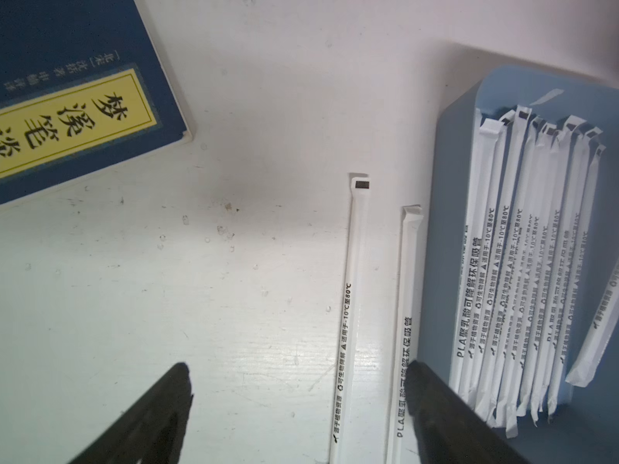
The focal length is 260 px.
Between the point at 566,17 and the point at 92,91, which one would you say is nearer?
the point at 92,91

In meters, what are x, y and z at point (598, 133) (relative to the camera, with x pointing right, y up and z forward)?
(0.247, 0.079, 0.226)

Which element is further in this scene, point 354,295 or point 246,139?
point 354,295

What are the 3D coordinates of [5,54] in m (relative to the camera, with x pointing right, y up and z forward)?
(-0.156, 0.085, 0.129)

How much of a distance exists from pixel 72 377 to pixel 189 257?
95 millimetres

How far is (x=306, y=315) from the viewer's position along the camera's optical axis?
0.187m

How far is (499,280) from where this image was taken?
0.216 metres

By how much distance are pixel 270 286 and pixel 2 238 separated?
0.152m

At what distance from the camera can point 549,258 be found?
0.224 m

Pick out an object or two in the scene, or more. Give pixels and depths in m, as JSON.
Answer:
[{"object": "storage box", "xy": [455, 169], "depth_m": 0.177}]

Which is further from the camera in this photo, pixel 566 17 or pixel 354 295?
pixel 566 17

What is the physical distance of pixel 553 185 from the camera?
0.218m

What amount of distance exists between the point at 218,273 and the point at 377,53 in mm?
181

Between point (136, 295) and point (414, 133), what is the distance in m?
0.217

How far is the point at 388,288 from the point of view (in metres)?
0.200

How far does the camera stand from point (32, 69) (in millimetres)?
132

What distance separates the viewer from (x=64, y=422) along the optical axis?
0.513ft

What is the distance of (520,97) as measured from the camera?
190mm
